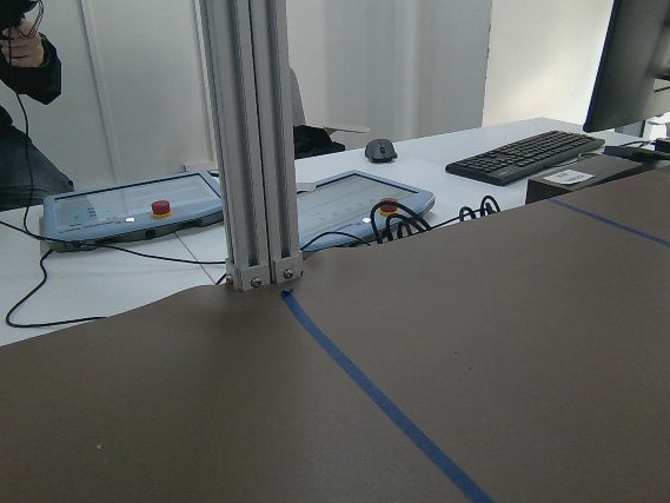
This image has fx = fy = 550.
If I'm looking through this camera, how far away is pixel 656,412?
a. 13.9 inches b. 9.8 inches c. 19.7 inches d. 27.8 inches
a
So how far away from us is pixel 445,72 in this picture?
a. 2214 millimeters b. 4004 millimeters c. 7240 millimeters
a
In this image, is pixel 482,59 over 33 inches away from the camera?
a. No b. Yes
b
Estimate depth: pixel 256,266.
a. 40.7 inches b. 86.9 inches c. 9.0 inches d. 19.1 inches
d
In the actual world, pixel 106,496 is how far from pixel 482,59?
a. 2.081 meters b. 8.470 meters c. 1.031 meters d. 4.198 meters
a
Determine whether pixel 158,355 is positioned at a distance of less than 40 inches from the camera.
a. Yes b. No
a
